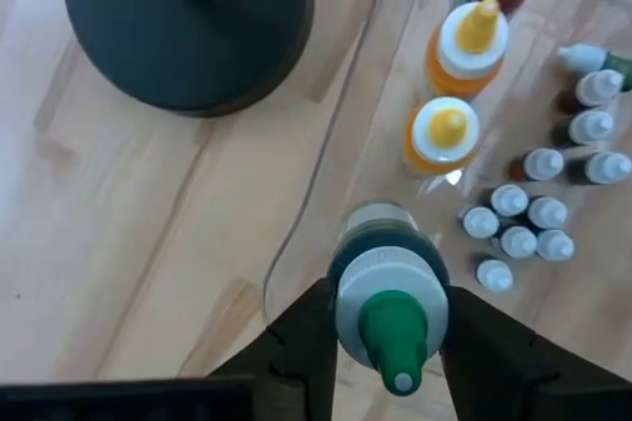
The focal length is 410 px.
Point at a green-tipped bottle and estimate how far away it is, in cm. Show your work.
Pixel: (387, 300)
Edges: (336, 299), (446, 299)
Span in pixels = 446 - 336 = 110 px
True span ~ 2.5 cm
Distance = focal length * true span / span in pixels = 410 * 2.5 / 110 = 9.3 cm
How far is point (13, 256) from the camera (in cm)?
29.3
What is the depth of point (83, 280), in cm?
29.2
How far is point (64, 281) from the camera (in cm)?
29.3
